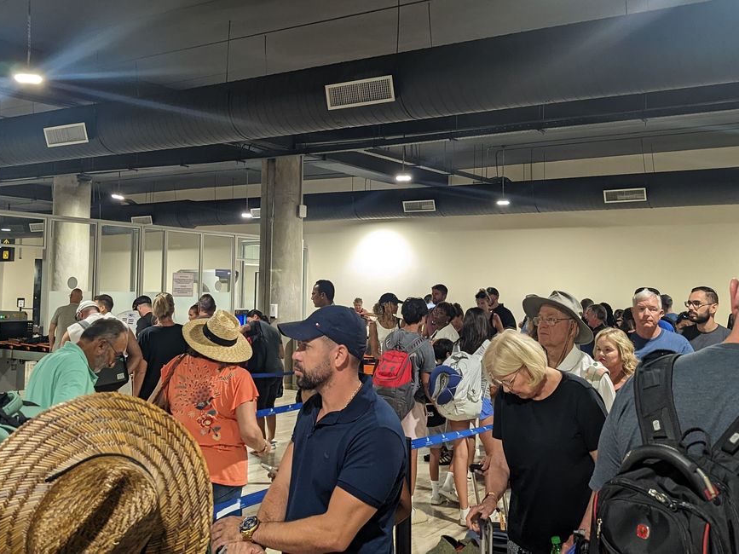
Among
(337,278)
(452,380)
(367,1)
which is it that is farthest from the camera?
(337,278)

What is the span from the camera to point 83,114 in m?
8.69

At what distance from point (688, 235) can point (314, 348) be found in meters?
13.3

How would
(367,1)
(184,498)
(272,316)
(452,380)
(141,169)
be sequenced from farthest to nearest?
(141,169) > (272,316) > (367,1) > (452,380) > (184,498)

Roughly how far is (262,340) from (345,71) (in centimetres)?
264

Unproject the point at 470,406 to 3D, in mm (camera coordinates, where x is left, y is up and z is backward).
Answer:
(-790, -1010, -5907)

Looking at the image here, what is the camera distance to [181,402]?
3.87 meters

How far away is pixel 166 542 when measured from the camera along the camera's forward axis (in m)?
1.27

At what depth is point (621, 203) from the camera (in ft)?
41.4

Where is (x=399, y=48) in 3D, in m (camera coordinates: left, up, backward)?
(-0.33, 2.55, -8.39)

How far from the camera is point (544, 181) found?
13524 millimetres

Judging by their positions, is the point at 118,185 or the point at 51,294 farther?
the point at 118,185

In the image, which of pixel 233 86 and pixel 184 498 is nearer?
pixel 184 498

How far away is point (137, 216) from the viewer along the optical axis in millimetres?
18443

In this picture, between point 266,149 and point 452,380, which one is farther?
point 266,149

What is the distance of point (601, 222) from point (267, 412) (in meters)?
11.0

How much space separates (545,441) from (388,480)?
0.89m

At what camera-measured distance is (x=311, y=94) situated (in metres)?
7.07

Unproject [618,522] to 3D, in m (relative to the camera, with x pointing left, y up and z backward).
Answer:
(-0.46, -0.45, -1.40)

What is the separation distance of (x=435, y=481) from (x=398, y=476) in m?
4.27

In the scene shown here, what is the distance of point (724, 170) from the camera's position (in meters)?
11.7

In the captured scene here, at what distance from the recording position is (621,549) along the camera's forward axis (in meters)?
1.38

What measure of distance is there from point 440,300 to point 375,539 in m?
10.3
